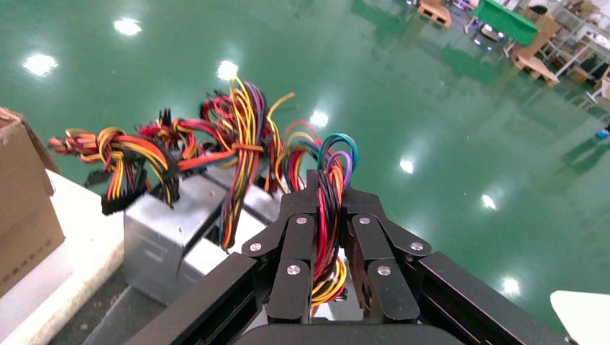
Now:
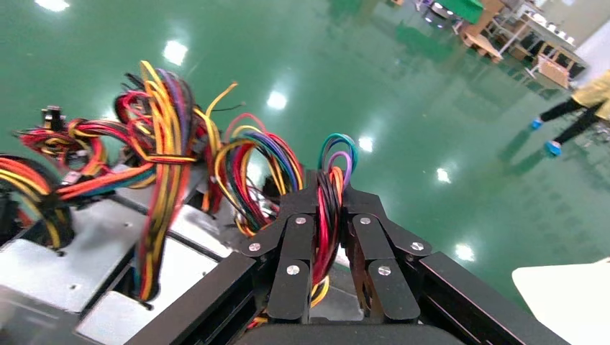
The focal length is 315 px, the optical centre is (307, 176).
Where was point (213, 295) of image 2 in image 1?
on the gripper
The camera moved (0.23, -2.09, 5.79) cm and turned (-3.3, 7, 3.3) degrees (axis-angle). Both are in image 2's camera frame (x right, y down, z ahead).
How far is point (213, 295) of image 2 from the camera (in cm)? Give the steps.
Same point in image 1: it moves with the camera, so can't triangulate
Estimated depth ≈ 8.0 cm
